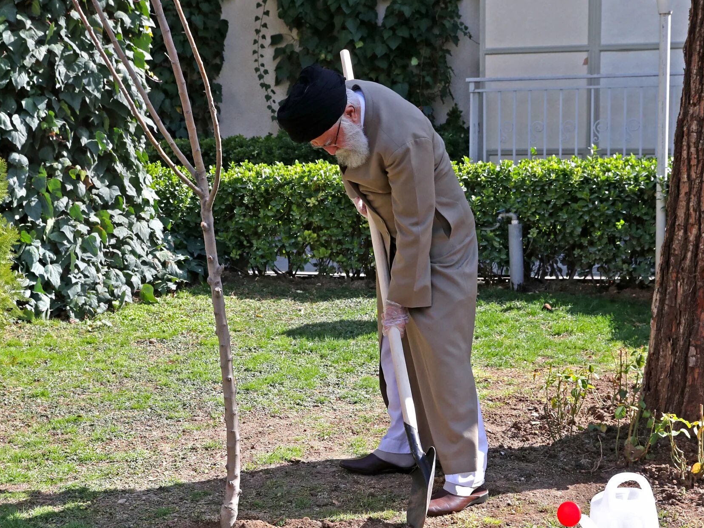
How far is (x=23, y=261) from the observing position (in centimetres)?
655

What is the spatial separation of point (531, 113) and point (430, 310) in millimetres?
7000

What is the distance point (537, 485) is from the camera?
3.90m

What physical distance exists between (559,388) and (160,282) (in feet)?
13.8

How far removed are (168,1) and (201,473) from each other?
6470mm

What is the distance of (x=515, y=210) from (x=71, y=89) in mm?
3652

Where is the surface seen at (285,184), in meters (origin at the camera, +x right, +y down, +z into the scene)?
(-0.59, -0.70, 8.25)

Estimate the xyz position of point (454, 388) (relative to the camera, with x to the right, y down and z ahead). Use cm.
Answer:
(39, 48, 362)

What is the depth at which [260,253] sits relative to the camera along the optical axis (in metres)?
8.37

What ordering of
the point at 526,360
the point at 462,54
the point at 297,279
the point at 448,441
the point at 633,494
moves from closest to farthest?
the point at 633,494 → the point at 448,441 → the point at 526,360 → the point at 297,279 → the point at 462,54

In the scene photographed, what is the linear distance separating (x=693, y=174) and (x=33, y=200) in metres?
4.59

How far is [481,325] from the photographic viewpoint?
6.78 meters

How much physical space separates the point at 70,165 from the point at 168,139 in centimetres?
442

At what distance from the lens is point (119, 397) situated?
522 centimetres

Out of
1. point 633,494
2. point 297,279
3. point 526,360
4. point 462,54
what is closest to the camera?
point 633,494

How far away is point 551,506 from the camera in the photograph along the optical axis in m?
3.65

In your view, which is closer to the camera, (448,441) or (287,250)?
(448,441)

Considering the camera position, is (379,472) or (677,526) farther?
(379,472)

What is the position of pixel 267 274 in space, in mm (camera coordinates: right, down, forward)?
(-790, 98, 8804)

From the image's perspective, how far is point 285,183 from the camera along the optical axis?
8247 mm

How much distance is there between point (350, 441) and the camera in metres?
4.50

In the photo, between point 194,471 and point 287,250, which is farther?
point 287,250

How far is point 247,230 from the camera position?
844cm
